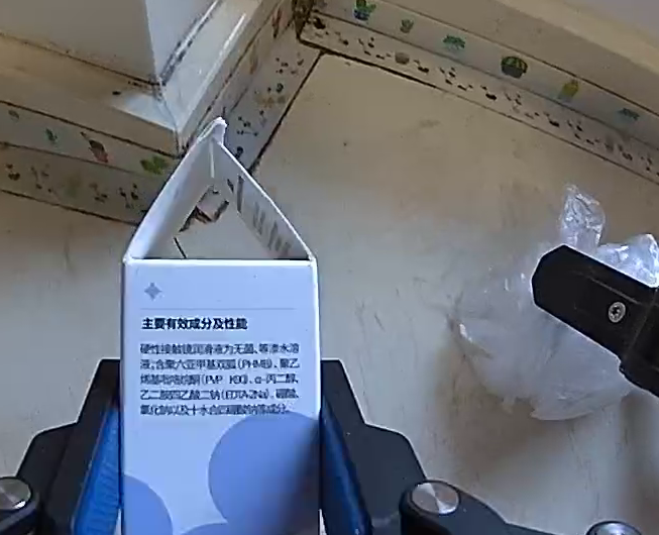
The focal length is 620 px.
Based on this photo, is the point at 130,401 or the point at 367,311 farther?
the point at 367,311

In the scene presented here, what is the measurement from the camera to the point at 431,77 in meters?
0.243

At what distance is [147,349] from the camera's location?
102 millimetres

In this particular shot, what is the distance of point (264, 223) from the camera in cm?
12.2

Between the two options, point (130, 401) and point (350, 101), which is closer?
point (130, 401)

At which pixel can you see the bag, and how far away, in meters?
(535, 346), 0.170 meters

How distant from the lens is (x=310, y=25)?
242 millimetres

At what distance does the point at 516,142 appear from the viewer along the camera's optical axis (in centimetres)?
23.7

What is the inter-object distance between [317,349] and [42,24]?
132mm

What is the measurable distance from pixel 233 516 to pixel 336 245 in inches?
4.76

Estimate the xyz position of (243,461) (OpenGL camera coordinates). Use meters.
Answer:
(-0.014, -0.033, -0.102)

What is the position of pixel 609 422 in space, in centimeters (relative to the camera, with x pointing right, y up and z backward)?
(9.9, -5.4, -19.7)

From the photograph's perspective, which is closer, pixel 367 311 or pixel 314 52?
pixel 367 311

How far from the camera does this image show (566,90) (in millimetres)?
239

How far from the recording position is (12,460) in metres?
0.163

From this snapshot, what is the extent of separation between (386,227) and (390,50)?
0.080 meters

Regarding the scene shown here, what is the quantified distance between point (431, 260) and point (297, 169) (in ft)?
0.187

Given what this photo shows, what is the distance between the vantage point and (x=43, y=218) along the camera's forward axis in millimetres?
196
